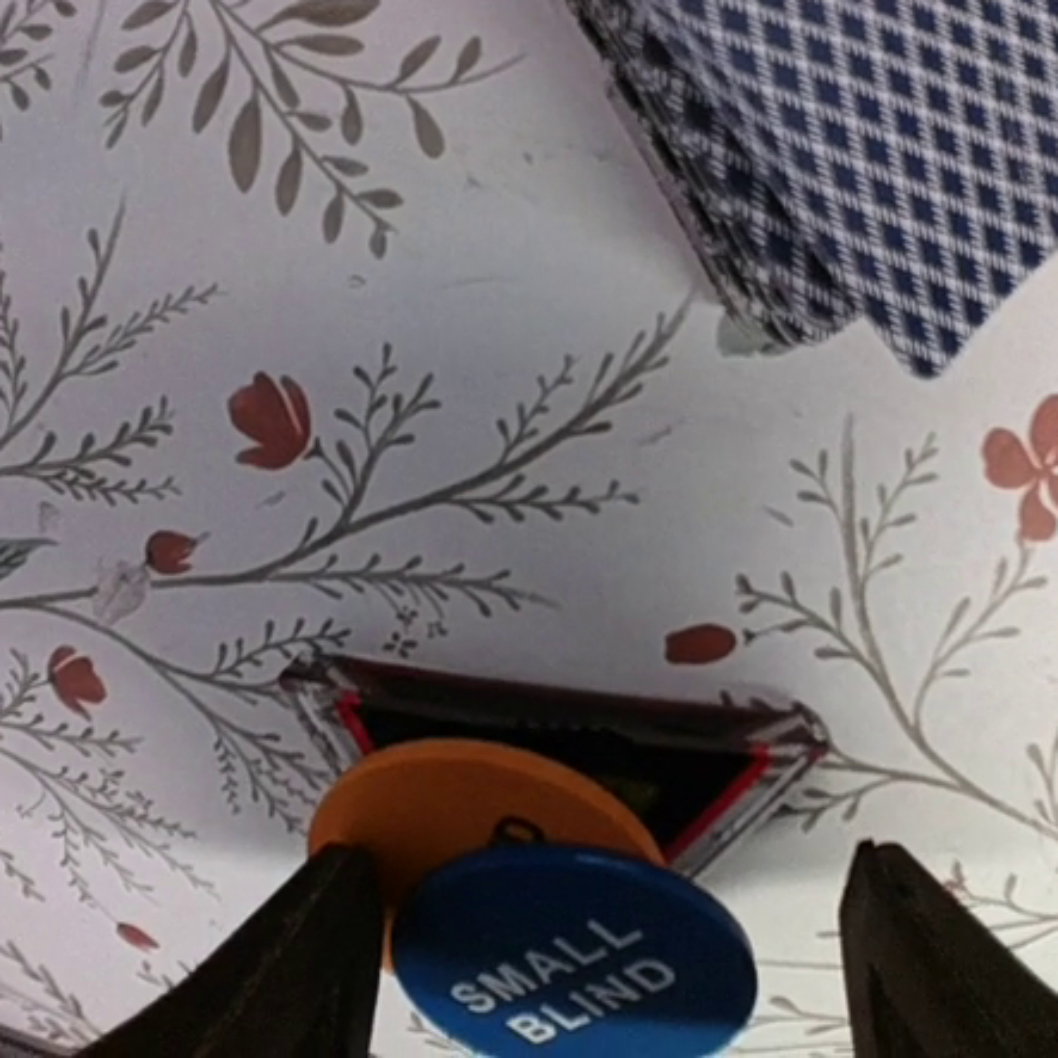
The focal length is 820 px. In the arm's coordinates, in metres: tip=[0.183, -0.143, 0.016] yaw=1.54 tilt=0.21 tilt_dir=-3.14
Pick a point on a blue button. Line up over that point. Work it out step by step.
Blue button: pixel (533, 949)
Where the gripper would land: (612, 886)
Offset right in the image ≈ -0.009 m
Offset up in the image ≈ -0.005 m
Image right, in the arm's axes = (cos(yaw), sin(yaw)) = (cos(1.54), sin(1.54)) = (0.031, 1.000)
Image up, in the arm's axes = (-sin(yaw), cos(yaw)) = (-1.000, 0.031)
Move = offset right × image right + offset up × image up = -0.009 × (0.031, 1.000) + (-0.005) × (-1.000, 0.031) = (0.005, -0.009) m
Target = tip + move = (0.183, -0.143) + (0.005, -0.009) = (0.188, -0.152) m
Length of the move = √(0.005² + (-0.009)²) = 0.010 m
Lined up before moving (within 0.02 m)? 0.010 < 0.02, so yes
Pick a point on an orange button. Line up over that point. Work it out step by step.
Orange button: pixel (428, 801)
Where the gripper would land: (612, 886)
Offset right in the image ≈ -0.020 m
Offset up in the image ≈ 0.015 m
Image right, in the arm's axes = (cos(yaw), sin(yaw)) = (cos(1.54), sin(1.54)) = (0.031, 1.000)
Image up, in the arm's axes = (-sin(yaw), cos(yaw)) = (-1.000, 0.031)
Move = offset right × image right + offset up × image up = -0.020 × (0.031, 1.000) + 0.015 × (-1.000, 0.031) = (-0.016, -0.020) m
Target = tip + move = (0.183, -0.143) + (-0.016, -0.020) = (0.167, -0.163) m
Length of the move = √((-0.016)² + (-0.020)²) = 0.026 m
Lined up before moving (within 0.02 m)? 0.026 ≥ 0.02, so no
